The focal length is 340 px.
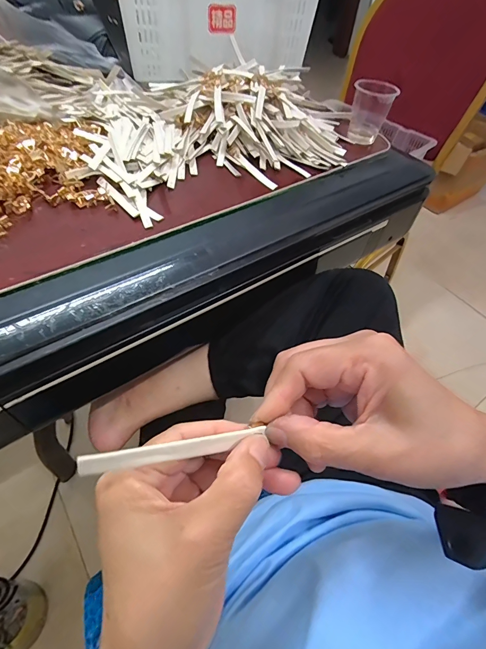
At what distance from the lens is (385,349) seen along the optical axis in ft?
0.577

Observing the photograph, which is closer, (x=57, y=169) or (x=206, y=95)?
(x=57, y=169)

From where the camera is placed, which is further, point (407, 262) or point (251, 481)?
point (407, 262)

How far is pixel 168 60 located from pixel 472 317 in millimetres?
1464

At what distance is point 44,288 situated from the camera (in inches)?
13.93

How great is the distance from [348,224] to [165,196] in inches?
10.35

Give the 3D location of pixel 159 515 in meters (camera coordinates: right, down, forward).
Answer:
(-0.038, 0.088, 0.158)

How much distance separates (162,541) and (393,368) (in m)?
0.134

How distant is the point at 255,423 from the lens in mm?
195

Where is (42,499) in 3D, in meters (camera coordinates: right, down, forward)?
(-0.532, 0.464, 0.915)

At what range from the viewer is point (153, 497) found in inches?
6.43

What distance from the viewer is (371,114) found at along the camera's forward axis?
555 millimetres

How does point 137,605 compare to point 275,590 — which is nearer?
point 137,605

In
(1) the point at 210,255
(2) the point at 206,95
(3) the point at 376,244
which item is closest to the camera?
(1) the point at 210,255

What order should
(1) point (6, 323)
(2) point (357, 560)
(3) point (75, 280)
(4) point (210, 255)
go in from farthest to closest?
(4) point (210, 255) > (3) point (75, 280) > (1) point (6, 323) > (2) point (357, 560)

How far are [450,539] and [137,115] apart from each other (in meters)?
0.658

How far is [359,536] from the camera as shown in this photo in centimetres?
26.1

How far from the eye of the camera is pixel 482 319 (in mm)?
1464

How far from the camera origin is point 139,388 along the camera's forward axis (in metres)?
0.510

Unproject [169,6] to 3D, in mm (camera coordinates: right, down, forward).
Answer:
(-127, -547, 594)

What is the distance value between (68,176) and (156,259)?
0.643ft

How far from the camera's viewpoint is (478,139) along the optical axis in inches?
83.76

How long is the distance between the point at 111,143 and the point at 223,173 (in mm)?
160
